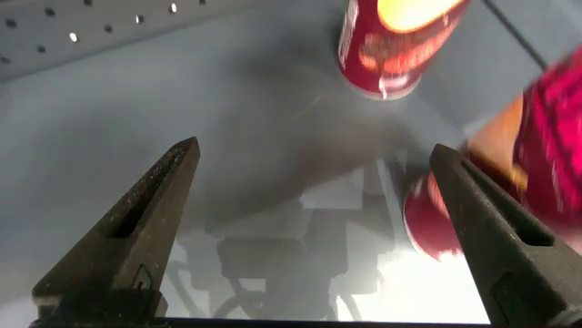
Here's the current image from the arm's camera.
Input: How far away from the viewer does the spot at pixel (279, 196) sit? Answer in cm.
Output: 19.4 cm
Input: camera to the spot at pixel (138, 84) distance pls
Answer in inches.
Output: 9.0 in
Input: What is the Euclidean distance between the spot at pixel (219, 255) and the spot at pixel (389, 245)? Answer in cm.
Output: 10.5 cm
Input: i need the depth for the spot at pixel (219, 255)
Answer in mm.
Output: 178 mm
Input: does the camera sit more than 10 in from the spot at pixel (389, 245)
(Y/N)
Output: N
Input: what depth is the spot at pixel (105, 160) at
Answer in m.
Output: 0.203 m
